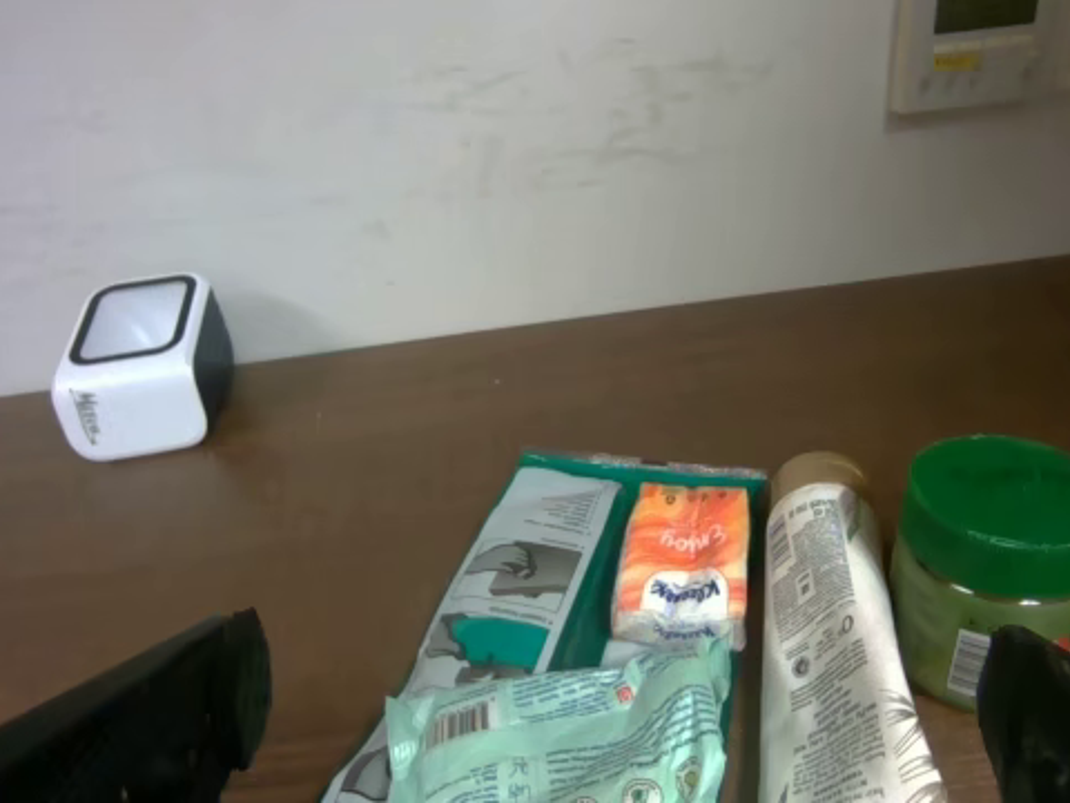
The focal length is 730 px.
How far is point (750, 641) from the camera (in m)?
0.305
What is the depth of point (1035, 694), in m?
0.082
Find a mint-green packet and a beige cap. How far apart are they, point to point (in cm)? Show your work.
Mint-green packet: at (600, 734), depth ≈ 23.4 cm
Beige cap: at (819, 467), depth ≈ 33.1 cm
Gap in the image plane ≈ 12.6 cm
Depth gap = 33.1 − 23.4 = 9.7 cm
Distance = √(gap in the image plane² + depth gap²) = √(12.6² + 9.7²) = 15.9 cm
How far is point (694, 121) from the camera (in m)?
0.559
